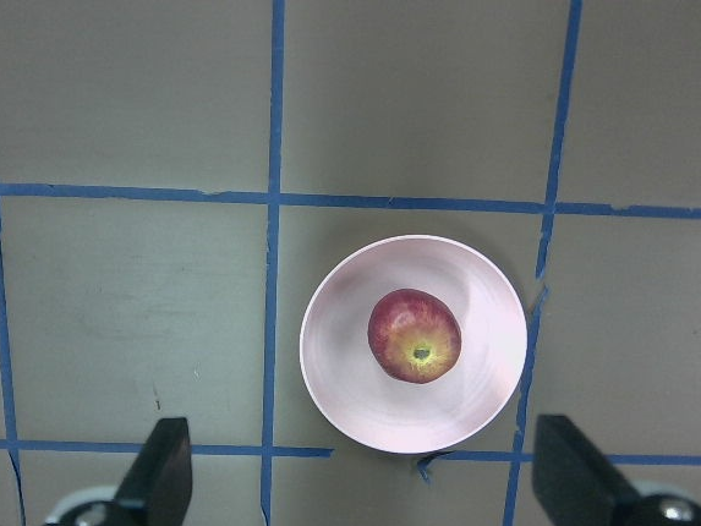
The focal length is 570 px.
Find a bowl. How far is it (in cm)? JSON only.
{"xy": [389, 415], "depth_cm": 52.0}
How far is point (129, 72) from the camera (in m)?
0.461
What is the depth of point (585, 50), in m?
0.465
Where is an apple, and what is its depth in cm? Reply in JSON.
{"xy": [414, 335], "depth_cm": 43.7}
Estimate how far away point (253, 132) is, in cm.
47.4
